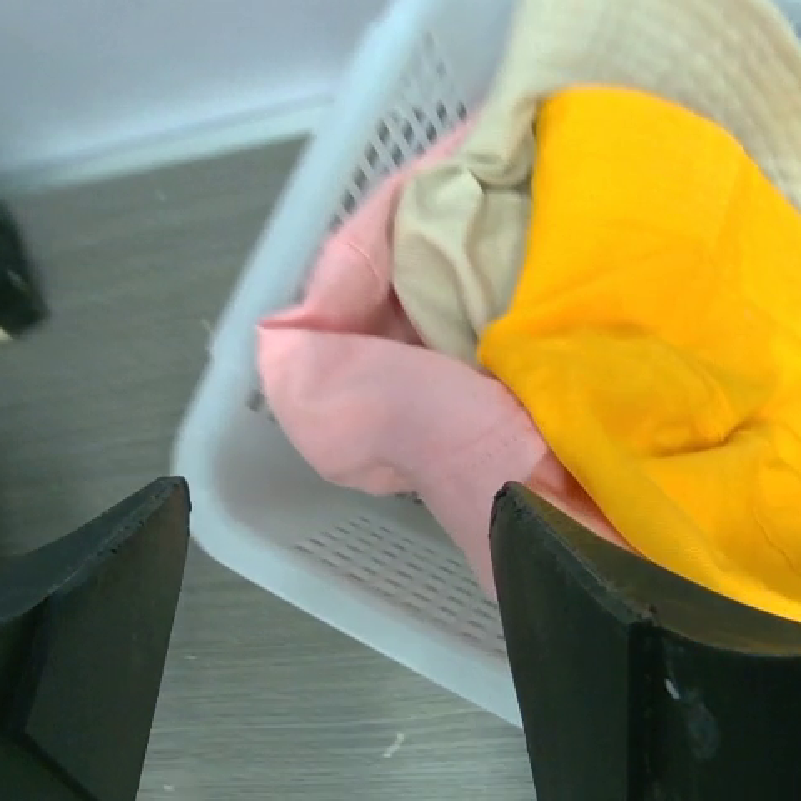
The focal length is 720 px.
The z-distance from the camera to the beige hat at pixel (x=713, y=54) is 258 millimeters.
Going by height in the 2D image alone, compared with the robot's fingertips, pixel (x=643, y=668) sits lower.
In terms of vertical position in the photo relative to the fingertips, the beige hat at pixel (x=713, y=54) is further up.
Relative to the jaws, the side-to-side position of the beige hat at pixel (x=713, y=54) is 135 millimeters right.
